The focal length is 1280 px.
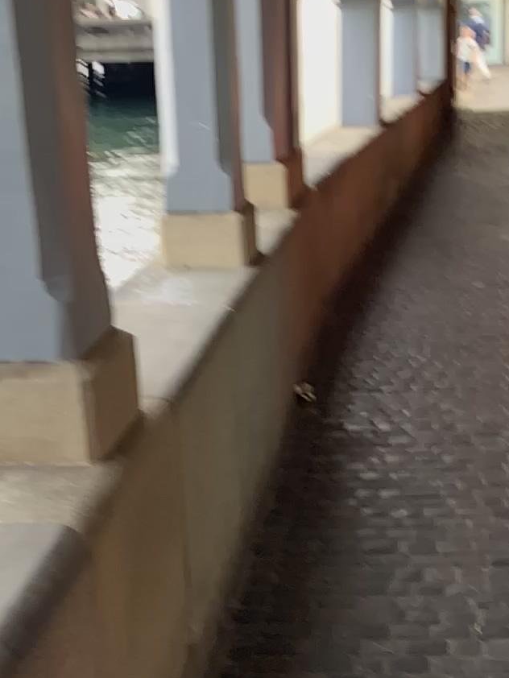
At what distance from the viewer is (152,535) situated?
2.56 metres

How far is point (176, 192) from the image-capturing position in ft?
13.6

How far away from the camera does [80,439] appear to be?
7.60 feet

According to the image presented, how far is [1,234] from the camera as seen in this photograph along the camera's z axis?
2.28 meters

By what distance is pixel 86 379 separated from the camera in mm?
2358

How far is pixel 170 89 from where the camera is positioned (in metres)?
4.10

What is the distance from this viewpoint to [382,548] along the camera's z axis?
3.70 m

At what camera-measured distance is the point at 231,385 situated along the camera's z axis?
372cm

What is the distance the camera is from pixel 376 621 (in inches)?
127
